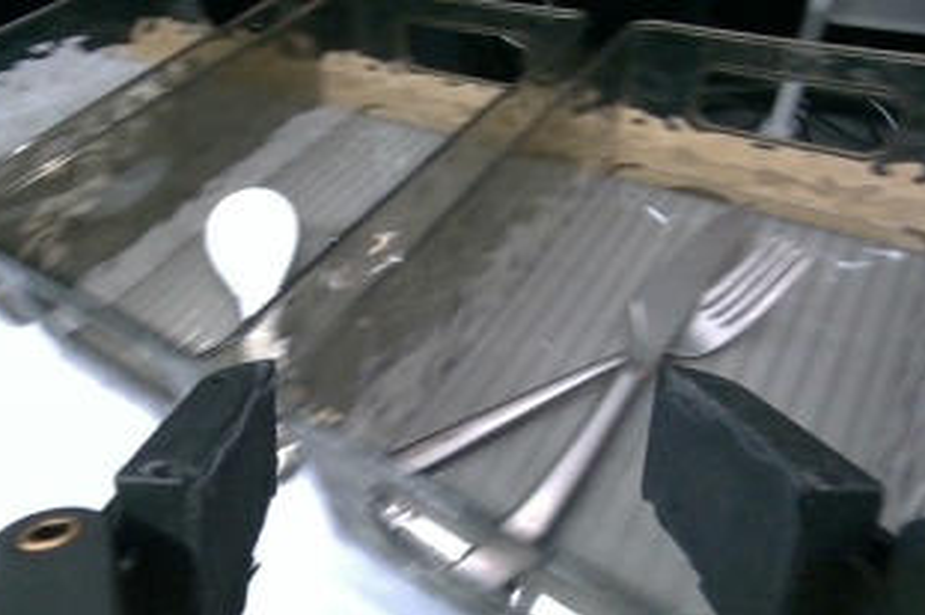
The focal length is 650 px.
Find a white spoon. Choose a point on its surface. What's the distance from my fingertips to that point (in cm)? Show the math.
Where the fingertips would meet: at (449, 394), depth: about 11.2 cm
White spoon: at (251, 224), depth: about 32.4 cm
Ahead = object depth - fingertip depth = 32.4 - 11.2 = 21.2 cm
Right of the fingertips: about -8.2 cm
Down from the fingertips: about -7.3 cm
Distance = sqrt(ahead^2 + right^2 + down^2) = sqrt(21.2^2 + (-8.2)^2 + (-7.3)^2) = 23.9 cm
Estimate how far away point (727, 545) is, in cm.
8.0
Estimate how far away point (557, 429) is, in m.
0.245
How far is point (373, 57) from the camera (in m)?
0.402
